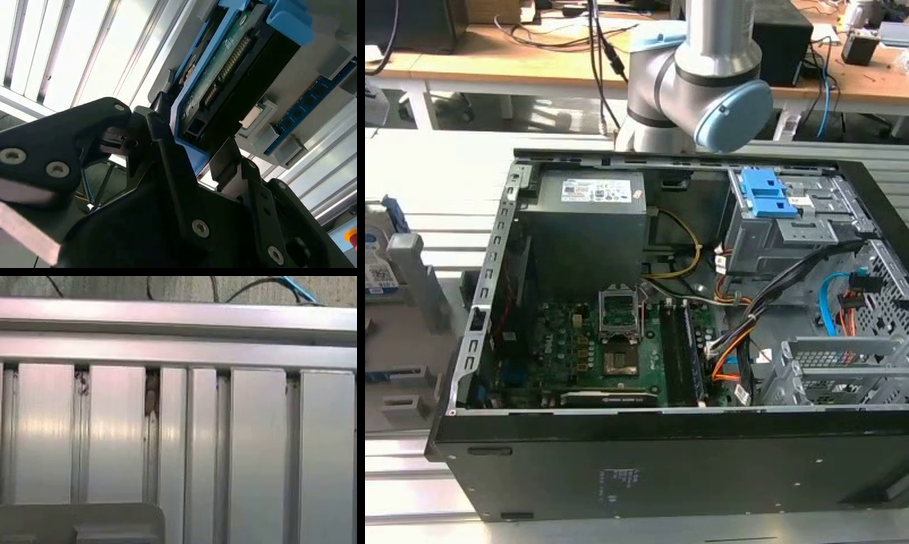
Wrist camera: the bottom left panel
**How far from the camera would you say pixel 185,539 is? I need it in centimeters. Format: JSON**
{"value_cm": 27.3}

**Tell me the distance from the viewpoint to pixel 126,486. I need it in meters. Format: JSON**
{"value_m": 0.270}

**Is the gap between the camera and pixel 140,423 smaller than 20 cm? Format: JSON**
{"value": false}

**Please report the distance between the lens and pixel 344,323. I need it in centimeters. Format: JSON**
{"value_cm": 30.4}

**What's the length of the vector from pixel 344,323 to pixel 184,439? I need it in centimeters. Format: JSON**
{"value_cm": 11.2}

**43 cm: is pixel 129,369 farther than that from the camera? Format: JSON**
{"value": false}

